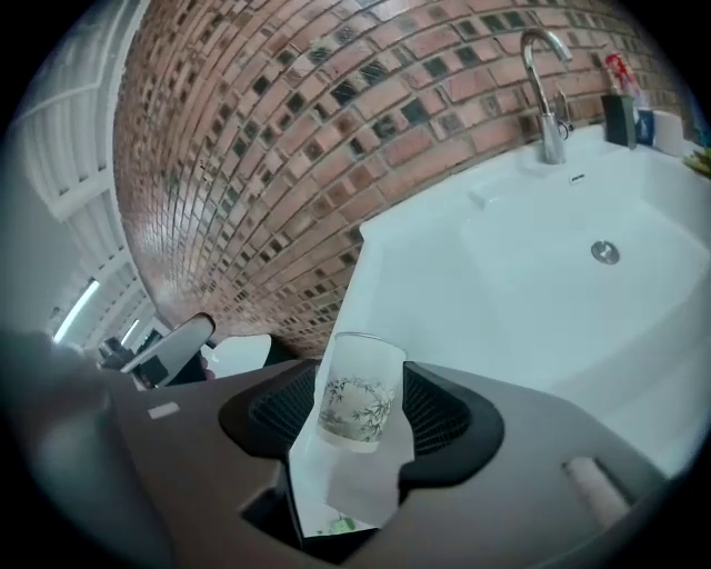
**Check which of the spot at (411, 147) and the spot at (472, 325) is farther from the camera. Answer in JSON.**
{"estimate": "spot at (411, 147)"}

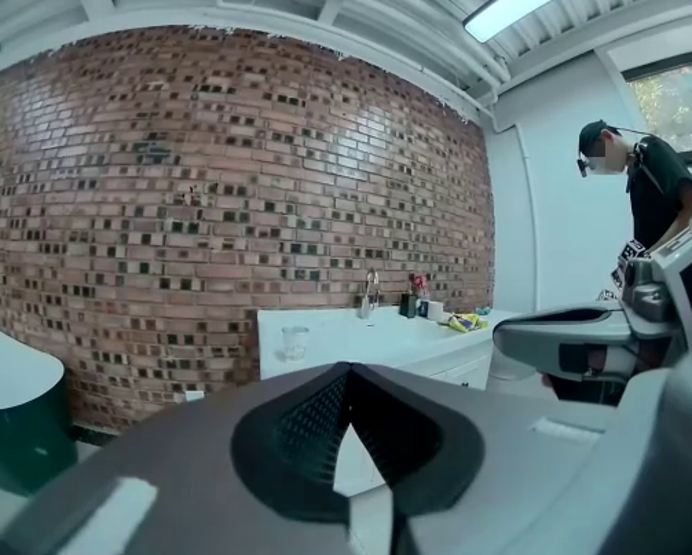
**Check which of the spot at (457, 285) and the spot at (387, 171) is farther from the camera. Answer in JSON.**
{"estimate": "spot at (457, 285)"}

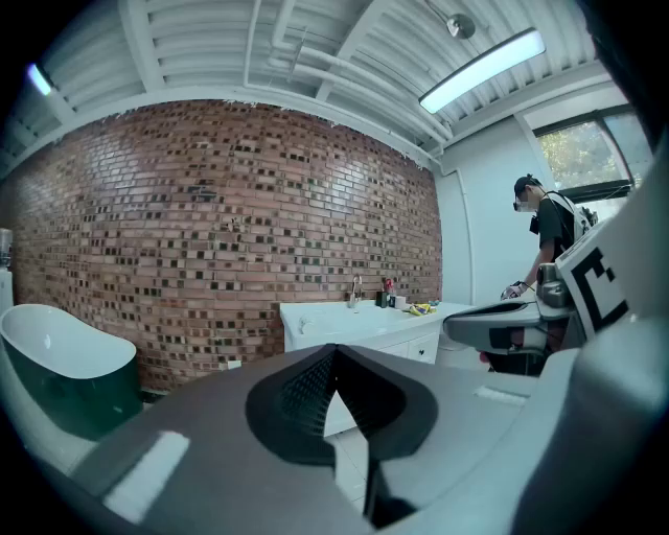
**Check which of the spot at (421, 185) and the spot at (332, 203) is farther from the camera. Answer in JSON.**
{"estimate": "spot at (421, 185)"}

